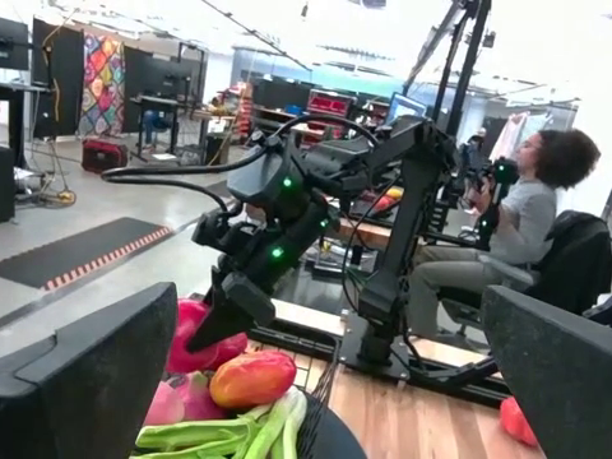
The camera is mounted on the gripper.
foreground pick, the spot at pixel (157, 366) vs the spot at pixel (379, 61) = spot at pixel (157, 366)
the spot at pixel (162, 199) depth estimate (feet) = 14.8
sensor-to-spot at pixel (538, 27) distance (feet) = 14.8
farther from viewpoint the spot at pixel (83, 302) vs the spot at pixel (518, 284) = spot at pixel (83, 302)
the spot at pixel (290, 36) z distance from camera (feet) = 17.2
